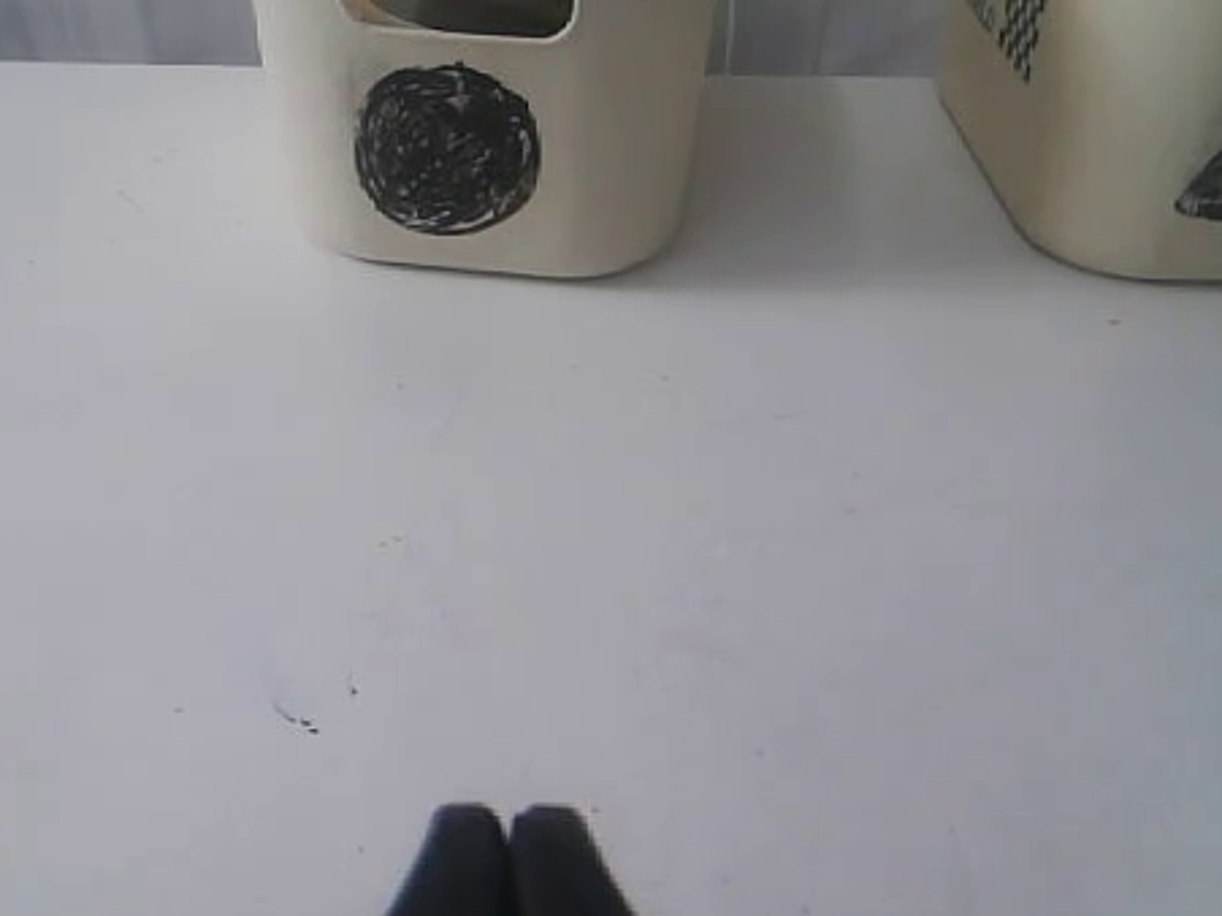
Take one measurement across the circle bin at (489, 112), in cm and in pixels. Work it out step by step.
True size ~ 14.7 cm
Edges: (283, 116), (694, 116)
Size in the image = 694 - 283 = 411 px
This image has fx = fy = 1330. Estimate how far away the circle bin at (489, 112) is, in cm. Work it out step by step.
Distance = focal length * true size / size in the image = 1330 * 14.7 / 411 = 47.6 cm
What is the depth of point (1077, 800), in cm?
31.4
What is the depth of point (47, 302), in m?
0.491
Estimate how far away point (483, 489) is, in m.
0.405
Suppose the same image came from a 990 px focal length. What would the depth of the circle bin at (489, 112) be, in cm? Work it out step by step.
Distance = focal length * true size / size in the image = 990 * 14.7 / 411 = 35.4 cm
